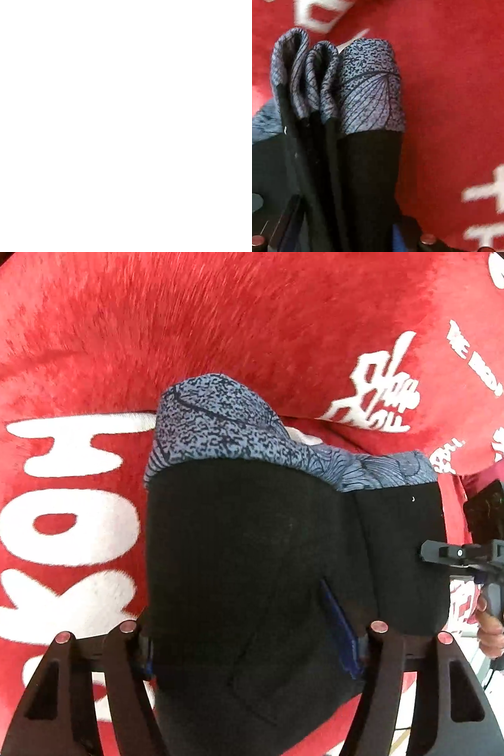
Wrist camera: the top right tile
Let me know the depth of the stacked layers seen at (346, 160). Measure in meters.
0.104 m.
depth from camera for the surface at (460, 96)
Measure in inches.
5.9 in.
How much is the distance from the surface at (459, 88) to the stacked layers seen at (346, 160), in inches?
4.0 in.
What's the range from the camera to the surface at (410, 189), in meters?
0.175 m.
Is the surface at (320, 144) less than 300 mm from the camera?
Yes.
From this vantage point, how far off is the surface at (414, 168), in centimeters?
17.4 cm.
